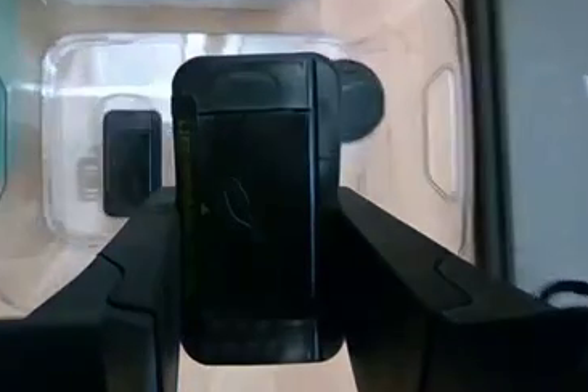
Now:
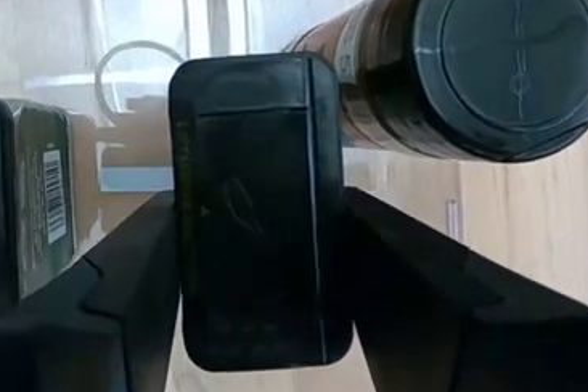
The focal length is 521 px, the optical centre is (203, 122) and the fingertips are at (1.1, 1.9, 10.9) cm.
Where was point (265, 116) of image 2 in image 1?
[268, 116]
